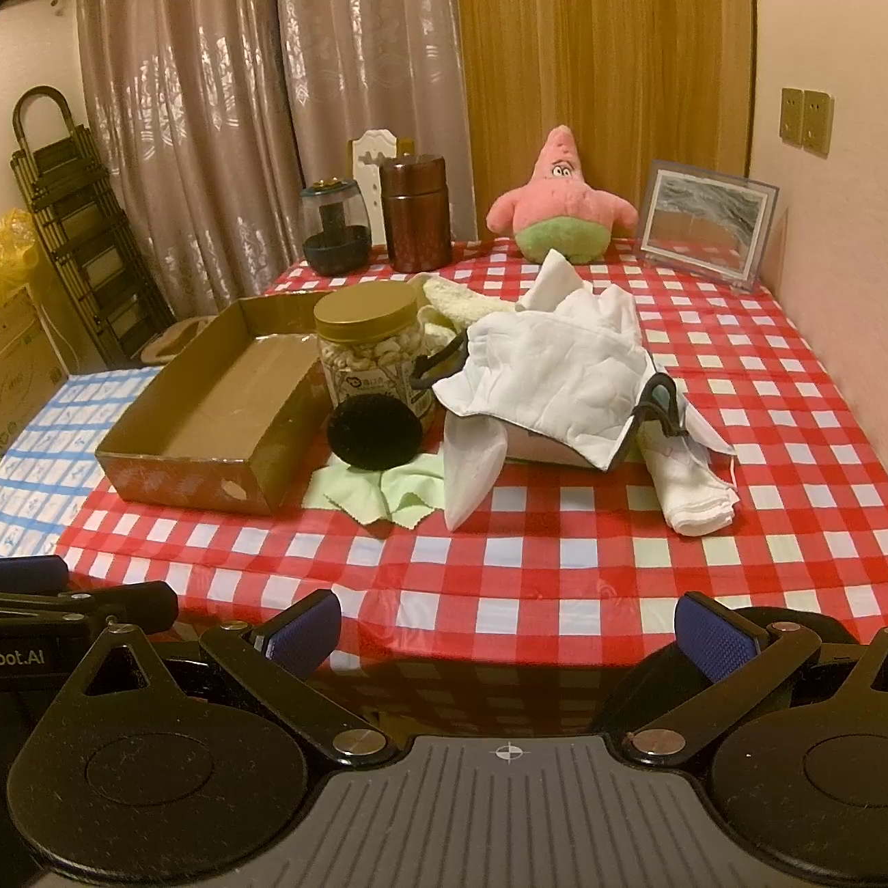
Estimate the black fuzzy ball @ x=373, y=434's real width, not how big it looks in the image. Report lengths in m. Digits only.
0.08
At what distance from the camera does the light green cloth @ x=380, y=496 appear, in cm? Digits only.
41
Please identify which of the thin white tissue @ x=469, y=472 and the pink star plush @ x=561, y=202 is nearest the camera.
thin white tissue
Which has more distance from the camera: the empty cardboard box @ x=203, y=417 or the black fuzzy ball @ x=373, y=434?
empty cardboard box
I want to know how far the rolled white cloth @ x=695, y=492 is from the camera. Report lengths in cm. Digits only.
37
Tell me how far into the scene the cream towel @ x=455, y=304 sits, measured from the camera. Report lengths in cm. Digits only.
49
